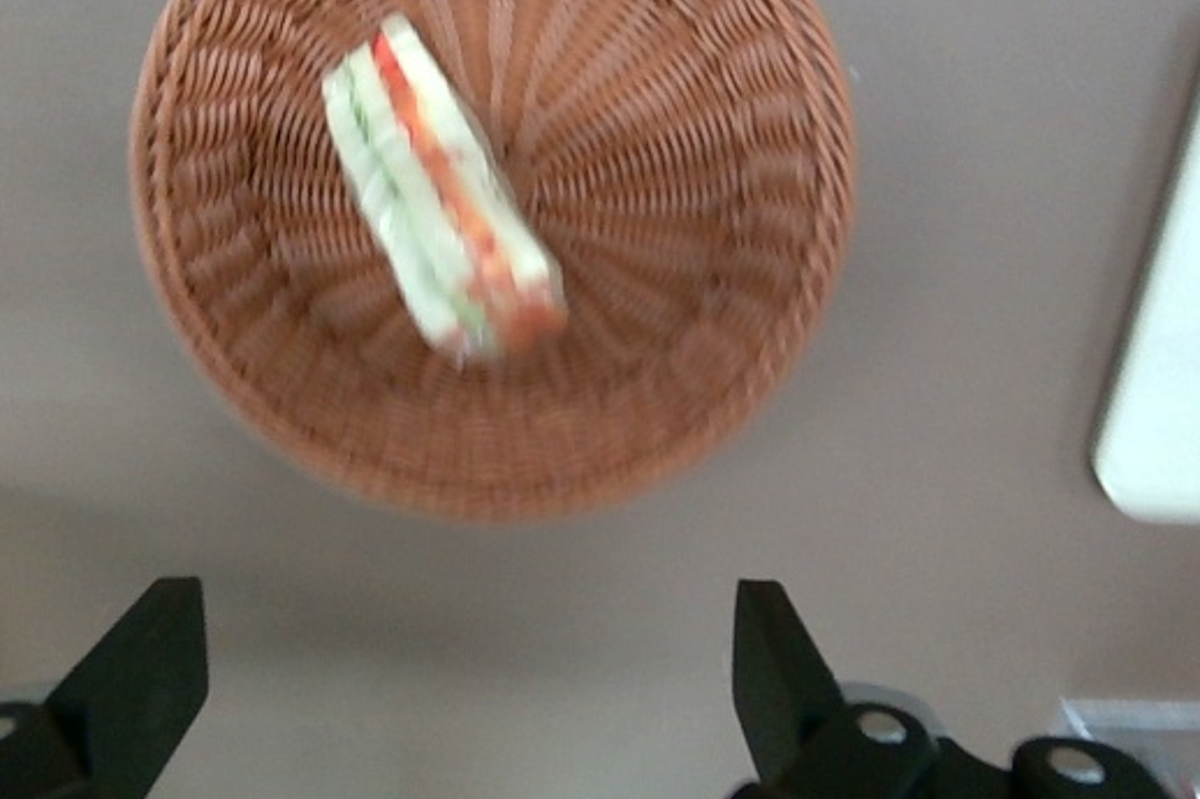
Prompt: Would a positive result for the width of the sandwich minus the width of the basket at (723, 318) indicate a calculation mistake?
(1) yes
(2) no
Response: (1)

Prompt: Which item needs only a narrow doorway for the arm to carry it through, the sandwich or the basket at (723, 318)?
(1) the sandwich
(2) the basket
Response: (1)

